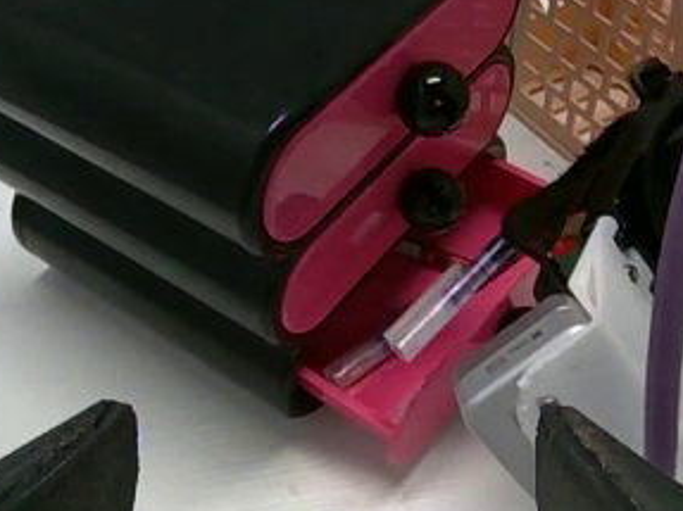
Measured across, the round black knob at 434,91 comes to 28 millimeters.
